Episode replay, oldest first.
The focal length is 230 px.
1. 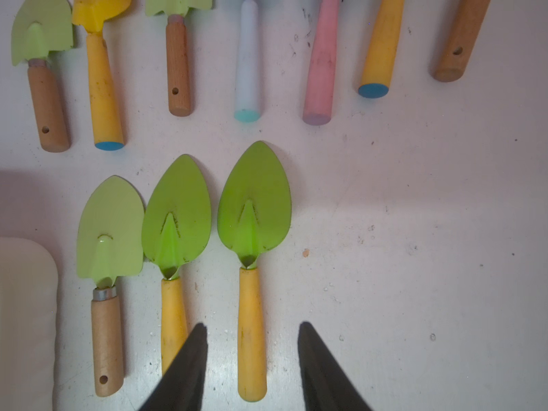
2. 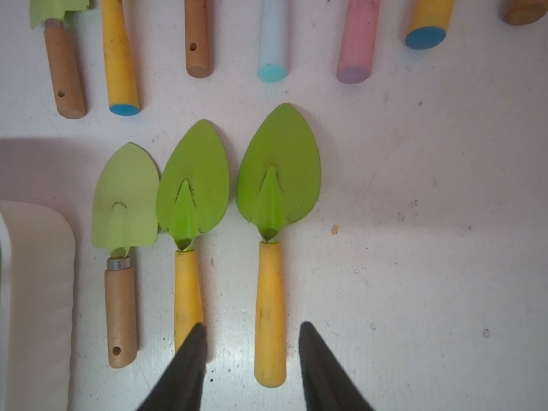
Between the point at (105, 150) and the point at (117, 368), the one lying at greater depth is the point at (105, 150).
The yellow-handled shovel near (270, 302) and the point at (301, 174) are 3.7 inches apart.
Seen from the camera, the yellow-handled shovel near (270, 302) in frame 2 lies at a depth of 6.9 inches.
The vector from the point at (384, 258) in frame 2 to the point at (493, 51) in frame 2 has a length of 6.8 inches.
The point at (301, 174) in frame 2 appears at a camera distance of 7.0 inches.
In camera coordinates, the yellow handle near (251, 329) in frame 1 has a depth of 7.5 inches.
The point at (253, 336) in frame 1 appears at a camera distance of 7.5 inches.
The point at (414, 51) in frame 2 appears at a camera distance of 7.9 inches.
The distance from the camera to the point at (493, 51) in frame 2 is 7.8 inches.
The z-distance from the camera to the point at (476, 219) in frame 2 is 7.6 inches.
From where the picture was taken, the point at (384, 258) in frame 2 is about 7.7 inches away.
